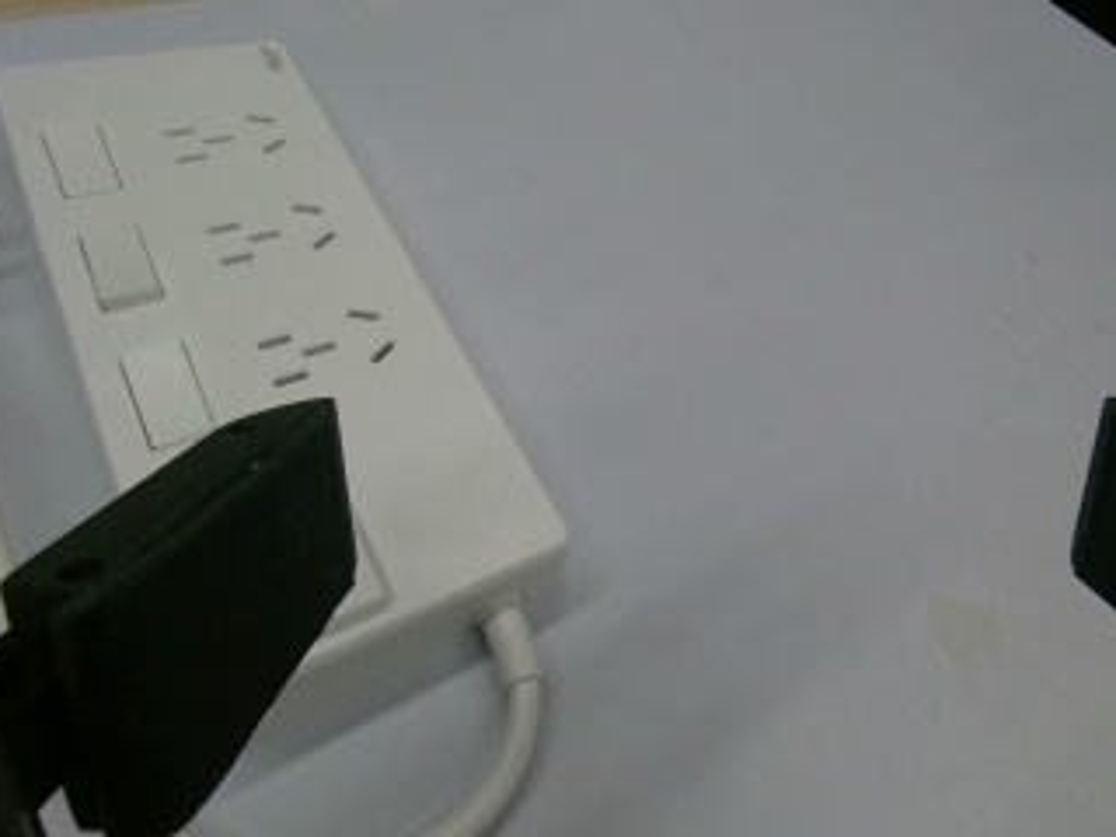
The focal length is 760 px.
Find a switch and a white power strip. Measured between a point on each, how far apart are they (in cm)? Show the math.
Switch: pixel (155, 364), depth ≈ 18.1 cm
White power strip: pixel (245, 298), depth ≈ 19.8 cm
Offset across the image ≈ 2.2 cm
Depth offset = 19.8 − 18.1 = 1.7 cm
Total distance = √(offset across the image² + depth offset²) = √(2.2² + 1.7²) = 2.8 cm
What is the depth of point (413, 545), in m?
0.171
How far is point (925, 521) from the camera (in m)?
0.238
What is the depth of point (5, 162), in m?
0.237
